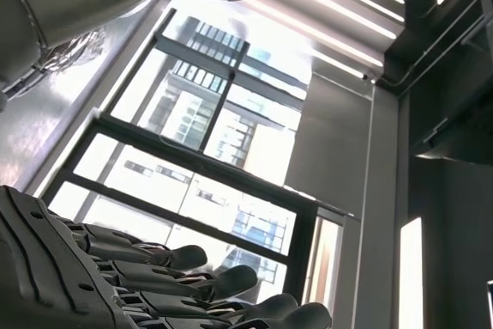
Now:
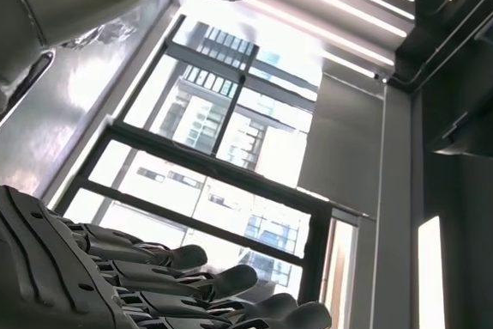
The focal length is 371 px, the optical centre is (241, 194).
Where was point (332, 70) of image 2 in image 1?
[321, 69]
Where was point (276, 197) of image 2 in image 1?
[263, 194]
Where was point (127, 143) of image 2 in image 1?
[114, 136]
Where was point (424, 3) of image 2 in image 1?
[414, 6]
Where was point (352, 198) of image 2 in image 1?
[338, 197]
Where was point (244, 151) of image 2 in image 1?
[234, 147]
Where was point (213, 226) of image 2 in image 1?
[199, 222]
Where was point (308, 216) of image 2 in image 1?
[294, 214]
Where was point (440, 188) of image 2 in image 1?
[424, 190]
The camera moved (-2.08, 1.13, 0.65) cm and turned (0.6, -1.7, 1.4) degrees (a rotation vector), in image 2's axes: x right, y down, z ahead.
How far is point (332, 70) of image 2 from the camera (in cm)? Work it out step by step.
In image 1: (321, 69)
Lens distortion: small
Corrected for the turn = (321, 69) rotated by (-0.6, 1.7, -1.4) degrees = (329, 70)
Parallax in x = 329 - 332 = -3 px, too small to triangulate
Depth ~ 500.0 cm
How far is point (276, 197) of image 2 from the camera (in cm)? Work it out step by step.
In image 1: (263, 194)
Lens distortion: small
Corrected for the turn = (263, 194) rotated by (-0.6, 1.7, -1.4) degrees = (274, 197)
Parallax in x = 274 - 276 = -2 px, too small to triangulate
Depth ~ 404.1 cm
